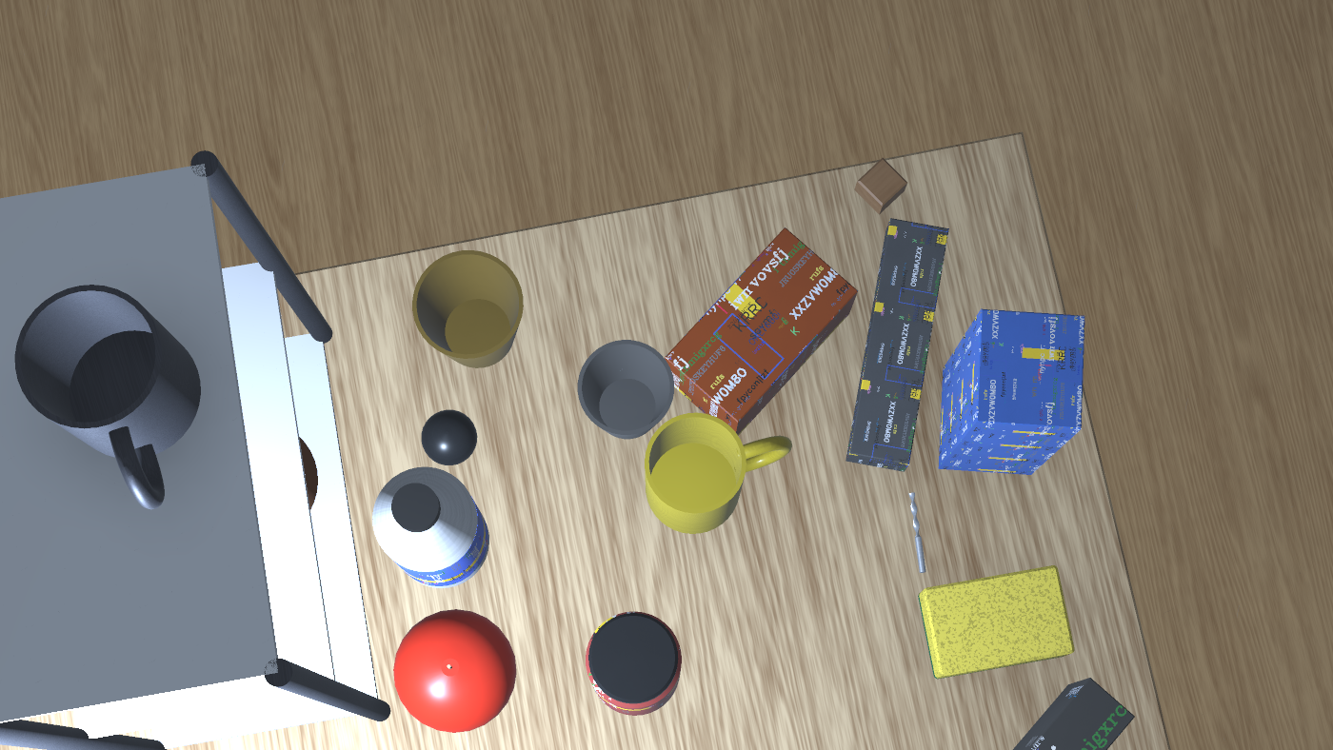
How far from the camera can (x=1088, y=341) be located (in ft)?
7.898

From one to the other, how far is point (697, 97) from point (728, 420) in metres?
0.914

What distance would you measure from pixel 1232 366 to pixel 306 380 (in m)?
1.129

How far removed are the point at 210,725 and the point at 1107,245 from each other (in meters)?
1.192

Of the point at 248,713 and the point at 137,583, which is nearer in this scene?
the point at 137,583

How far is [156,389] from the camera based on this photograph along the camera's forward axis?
112.0cm

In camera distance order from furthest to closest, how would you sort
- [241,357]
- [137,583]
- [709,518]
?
[709,518] → [241,357] → [137,583]

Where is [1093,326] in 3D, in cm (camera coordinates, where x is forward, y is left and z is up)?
(241.0, -44.5, 5.0)

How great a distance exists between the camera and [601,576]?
5.369 feet

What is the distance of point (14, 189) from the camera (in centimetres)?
243.4

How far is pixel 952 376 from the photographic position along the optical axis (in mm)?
1601

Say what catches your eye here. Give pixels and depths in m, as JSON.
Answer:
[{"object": "box", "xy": [760, 331], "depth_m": 1.592}, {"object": "jar", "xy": [633, 662], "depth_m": 1.488}]

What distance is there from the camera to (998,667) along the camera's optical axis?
1.613 m

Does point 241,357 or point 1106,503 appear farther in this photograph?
point 1106,503

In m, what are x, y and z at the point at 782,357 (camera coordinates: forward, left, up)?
(1.589, -0.079, 0.012)

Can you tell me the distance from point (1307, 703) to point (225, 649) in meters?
1.459

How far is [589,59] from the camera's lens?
2.463 metres

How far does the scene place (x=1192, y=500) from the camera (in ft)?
7.797
